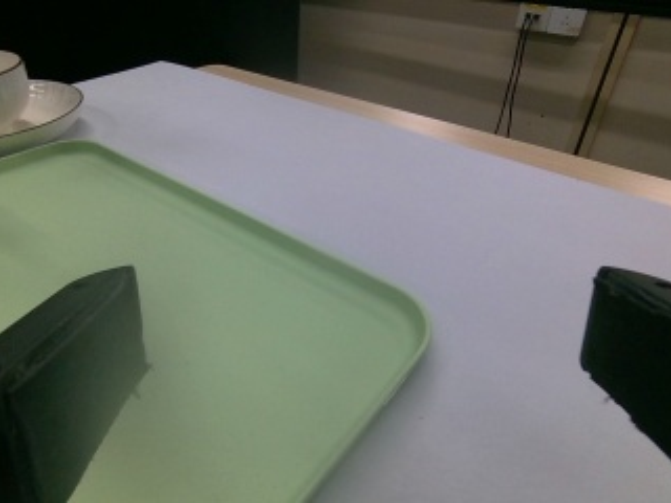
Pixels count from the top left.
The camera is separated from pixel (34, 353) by 62 millimetres.
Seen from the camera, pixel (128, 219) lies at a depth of 320 millimetres.
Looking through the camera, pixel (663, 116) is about 1253 millimetres away.
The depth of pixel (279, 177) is 382 millimetres.
